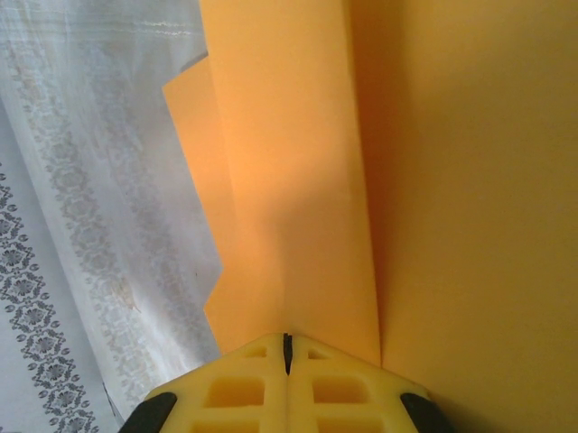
Shift needed to aim at the orange sheet at (452,179), excluding any forward motion?
[A] left: 2.2 cm and down: 5.6 cm
[B] right: 2.2 cm and down: 5.6 cm
[C] right: 2.2 cm and up: 5.6 cm
[D] left: 2.2 cm and up: 5.6 cm
Answer: [C]
Please tell me the depth of the orange sheet at (452,179) as seen from the camera.
[A] 23.9 cm
[B] 4.9 cm
[C] 8.3 cm
[D] 14.1 cm
Answer: [B]
